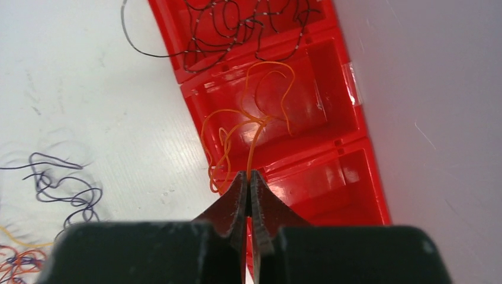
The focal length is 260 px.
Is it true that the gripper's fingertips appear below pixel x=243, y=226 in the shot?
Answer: no
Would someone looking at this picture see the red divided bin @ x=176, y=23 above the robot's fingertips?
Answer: yes
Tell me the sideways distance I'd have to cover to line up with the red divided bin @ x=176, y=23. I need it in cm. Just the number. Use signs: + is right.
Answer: -8.1
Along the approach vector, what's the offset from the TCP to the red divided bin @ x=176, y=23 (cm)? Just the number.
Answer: 20.0
